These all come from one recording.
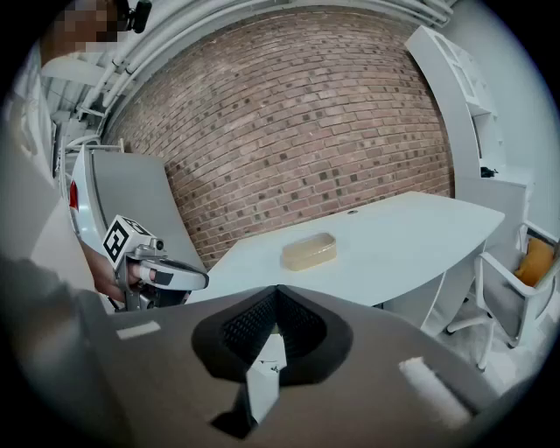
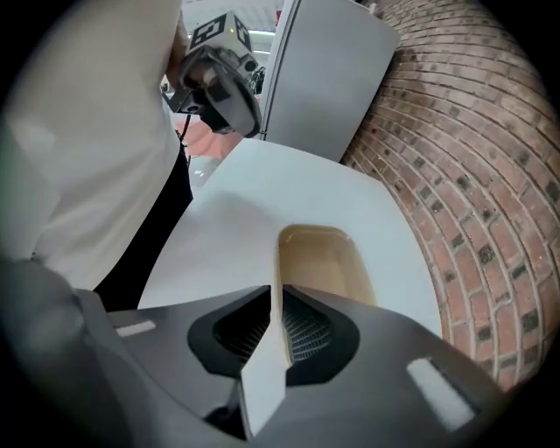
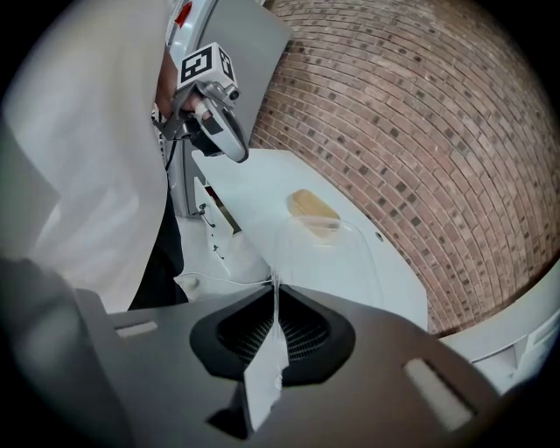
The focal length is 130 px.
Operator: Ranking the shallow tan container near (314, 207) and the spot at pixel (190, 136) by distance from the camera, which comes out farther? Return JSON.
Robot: {"answer": "shallow tan container near (314, 207)"}
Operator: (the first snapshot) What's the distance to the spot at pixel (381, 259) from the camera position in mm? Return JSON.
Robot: {"answer_mm": 283}
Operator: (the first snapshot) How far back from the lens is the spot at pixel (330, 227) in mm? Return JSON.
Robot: {"answer_mm": 600}
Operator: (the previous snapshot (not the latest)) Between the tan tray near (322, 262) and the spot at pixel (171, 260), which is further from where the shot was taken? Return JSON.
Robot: {"answer": "tan tray near (322, 262)"}
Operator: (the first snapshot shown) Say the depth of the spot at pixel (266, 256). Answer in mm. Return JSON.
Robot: {"answer_mm": 528}
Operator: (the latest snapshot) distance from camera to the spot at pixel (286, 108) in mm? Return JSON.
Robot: {"answer_mm": 690}
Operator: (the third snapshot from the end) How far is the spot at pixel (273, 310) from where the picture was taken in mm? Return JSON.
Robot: {"answer_mm": 100}
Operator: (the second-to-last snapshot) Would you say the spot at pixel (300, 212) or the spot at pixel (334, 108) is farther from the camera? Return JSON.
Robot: {"answer": "spot at pixel (334, 108)"}
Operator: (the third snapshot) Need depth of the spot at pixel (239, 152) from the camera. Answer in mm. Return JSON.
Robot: {"answer_mm": 186}
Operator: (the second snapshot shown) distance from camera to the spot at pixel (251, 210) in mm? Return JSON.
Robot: {"answer_mm": 231}
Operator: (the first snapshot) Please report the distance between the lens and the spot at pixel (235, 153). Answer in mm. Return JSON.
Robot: {"answer_mm": 717}
